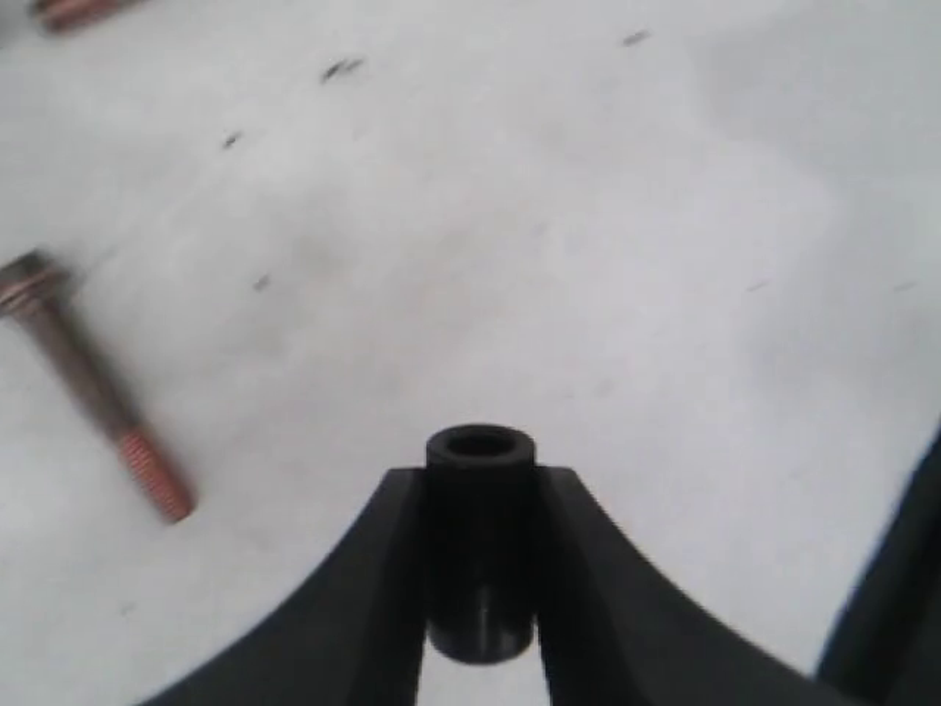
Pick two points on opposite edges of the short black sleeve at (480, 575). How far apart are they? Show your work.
Actual size ≈ 3.4 cm
Endpoints: (480, 424), (480, 664)
Size in pixels = 664 - 424 = 240 px
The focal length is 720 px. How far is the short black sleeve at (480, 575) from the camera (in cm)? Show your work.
Depth = focal length × actual size / size in pixels = 720 × 3.4 / 240 = 10.2 cm
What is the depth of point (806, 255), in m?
0.322
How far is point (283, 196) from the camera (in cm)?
21.0
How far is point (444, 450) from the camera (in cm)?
10.6
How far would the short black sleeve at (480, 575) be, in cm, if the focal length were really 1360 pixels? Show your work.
Depth = focal length × actual size / size in pixels = 1360 × 3.4 / 240 = 19.3 cm
